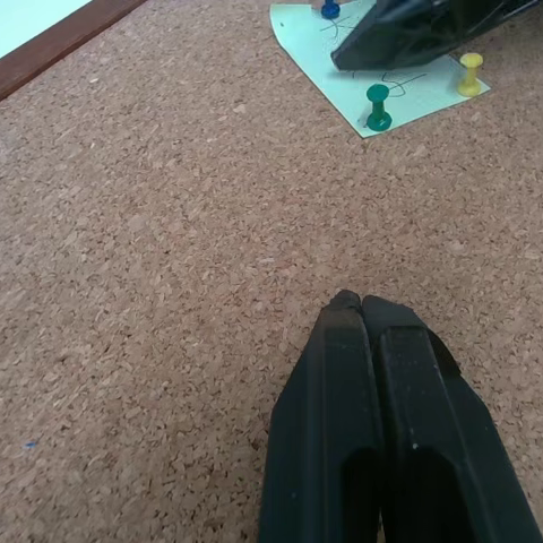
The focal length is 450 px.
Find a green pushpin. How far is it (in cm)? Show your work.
Pixel: (379, 119)
Edge pixels: (378, 84), (378, 130)
Apparent size = 130 − 84 = 46 px
Real size ≈ 1.4 cm
Distance from the camera = focal length × real size ÷ apparent size = 450 × 1.4 ÷ 46 = 13.7 cm
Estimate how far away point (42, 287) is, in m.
0.114
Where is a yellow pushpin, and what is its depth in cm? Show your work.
Pixel: (470, 87)
Edge pixels: (468, 96), (471, 53)
Apparent size = √((471 − 468)² + (96 − 53)²) = 43 px
Real size ≈ 1.3 cm
Distance from the camera = focal length × real size ÷ apparent size = 450 × 1.3 ÷ 43 = 13.6 cm
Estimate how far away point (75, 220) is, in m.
0.126
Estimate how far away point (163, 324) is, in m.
0.108
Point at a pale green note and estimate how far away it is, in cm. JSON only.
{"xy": [421, 91], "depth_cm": 15.1}
